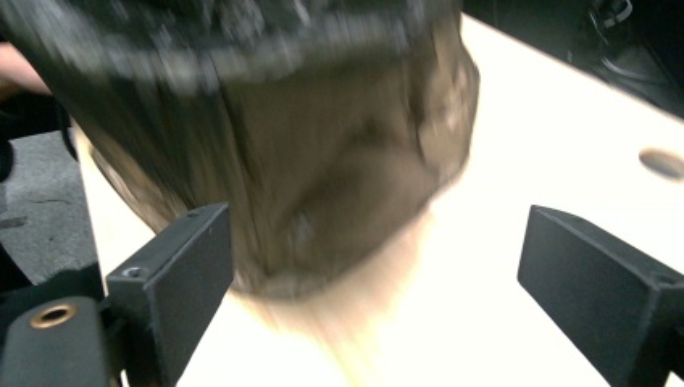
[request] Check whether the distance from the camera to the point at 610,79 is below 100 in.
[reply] yes
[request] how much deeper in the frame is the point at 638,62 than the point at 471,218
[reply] approx. 52.2 in
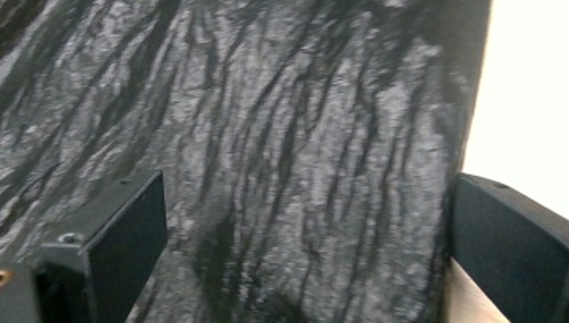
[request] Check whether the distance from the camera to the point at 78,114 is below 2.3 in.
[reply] no
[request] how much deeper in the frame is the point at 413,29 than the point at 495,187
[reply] approx. 1.6 in
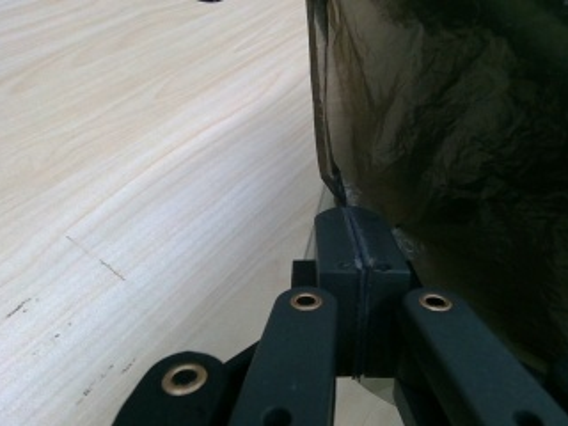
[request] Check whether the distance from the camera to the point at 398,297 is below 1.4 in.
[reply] no
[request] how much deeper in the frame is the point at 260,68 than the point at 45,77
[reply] approx. 2.2 in
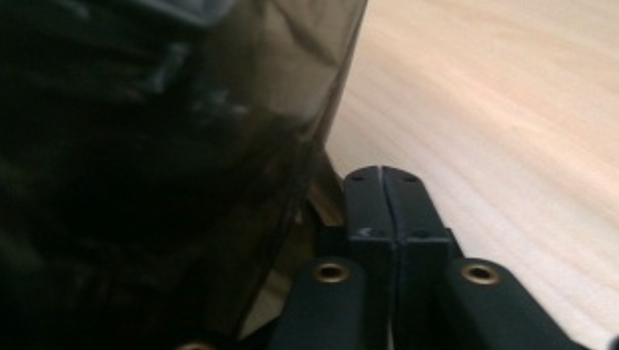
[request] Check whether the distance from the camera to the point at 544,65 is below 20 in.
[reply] yes
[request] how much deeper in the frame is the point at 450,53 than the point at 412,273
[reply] approx. 9.9 in
